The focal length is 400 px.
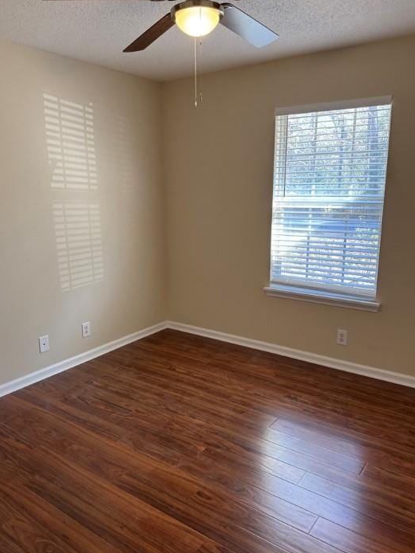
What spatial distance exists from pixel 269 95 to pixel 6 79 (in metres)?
1.97

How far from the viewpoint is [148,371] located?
10.9 ft

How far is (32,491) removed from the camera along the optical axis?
1.97m

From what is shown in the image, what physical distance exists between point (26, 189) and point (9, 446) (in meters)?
1.75

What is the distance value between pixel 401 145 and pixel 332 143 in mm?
499

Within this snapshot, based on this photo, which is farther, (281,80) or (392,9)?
(281,80)

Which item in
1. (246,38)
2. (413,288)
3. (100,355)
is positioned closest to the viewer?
(246,38)

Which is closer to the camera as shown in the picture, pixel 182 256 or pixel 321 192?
pixel 321 192

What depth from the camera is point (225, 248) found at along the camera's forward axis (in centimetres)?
382

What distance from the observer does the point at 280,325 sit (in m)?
3.60

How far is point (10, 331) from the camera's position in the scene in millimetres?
2922

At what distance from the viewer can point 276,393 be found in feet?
9.66

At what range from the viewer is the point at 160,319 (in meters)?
4.33

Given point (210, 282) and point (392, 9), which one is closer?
point (392, 9)

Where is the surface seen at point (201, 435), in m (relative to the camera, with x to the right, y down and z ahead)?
(-0.04, 0.97, 2.43)

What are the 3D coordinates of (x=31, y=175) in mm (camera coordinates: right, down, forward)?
(-1283, -735, 2936)

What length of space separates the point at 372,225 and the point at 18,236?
8.57ft

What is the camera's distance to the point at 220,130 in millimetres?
3650

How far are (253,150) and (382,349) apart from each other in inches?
76.7

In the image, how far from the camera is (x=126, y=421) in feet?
8.49

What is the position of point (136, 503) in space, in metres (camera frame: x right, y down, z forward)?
(-0.34, 1.09, 1.89)

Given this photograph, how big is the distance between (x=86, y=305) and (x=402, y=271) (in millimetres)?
2553

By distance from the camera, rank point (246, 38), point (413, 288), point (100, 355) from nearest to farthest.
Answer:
point (246, 38) → point (413, 288) → point (100, 355)
